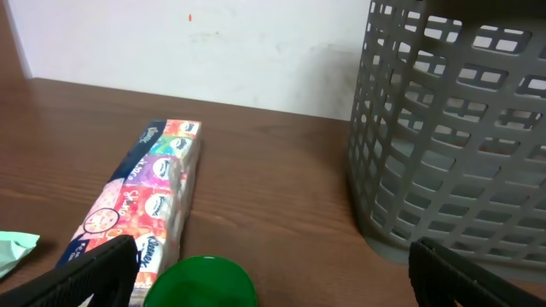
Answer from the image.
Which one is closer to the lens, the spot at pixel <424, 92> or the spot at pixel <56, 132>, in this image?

Pretty sure it's the spot at pixel <424, 92>.

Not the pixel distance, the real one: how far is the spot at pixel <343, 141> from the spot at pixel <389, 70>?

Best guess: 29.3 centimetres.

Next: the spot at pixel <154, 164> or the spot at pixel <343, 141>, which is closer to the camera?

The spot at pixel <154, 164>, I think.

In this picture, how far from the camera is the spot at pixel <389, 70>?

Around 24.6 centimetres.

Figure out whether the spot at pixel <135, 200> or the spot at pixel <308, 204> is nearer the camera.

The spot at pixel <135, 200> is closest.

